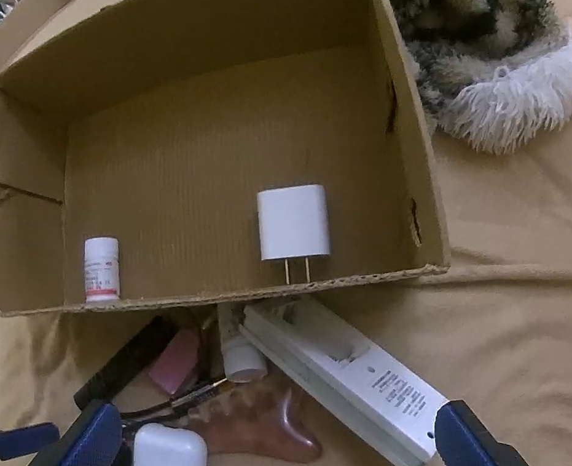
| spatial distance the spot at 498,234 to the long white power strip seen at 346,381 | 14.0 cm |
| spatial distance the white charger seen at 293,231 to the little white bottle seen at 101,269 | 14.3 cm |
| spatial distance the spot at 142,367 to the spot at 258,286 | 9.4 cm |
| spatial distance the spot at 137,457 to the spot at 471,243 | 23.5 cm |
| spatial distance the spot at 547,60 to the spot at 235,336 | 29.6 cm |
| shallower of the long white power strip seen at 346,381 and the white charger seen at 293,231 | the long white power strip |
